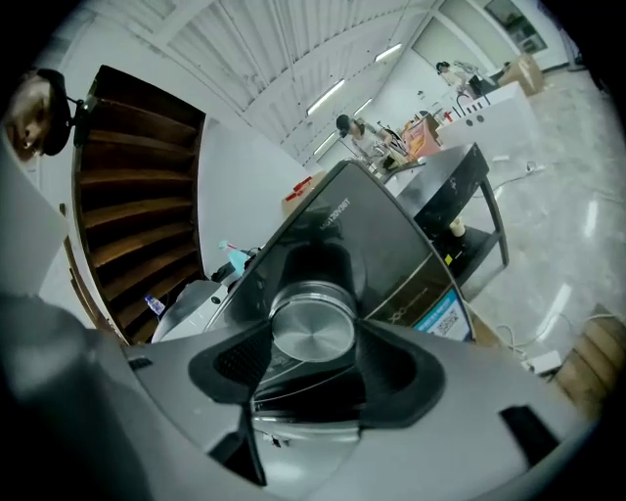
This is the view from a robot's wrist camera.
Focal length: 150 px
the round silver dial located at 313,328 depth (cm): 9
camera range to the point at 203,133 (cm): 122
the point at 427,132 range from camera (cm): 161
estimated depth of the point at 319,300 (cm): 9
nearer of the point at 403,285 and the point at 209,234: point at 403,285
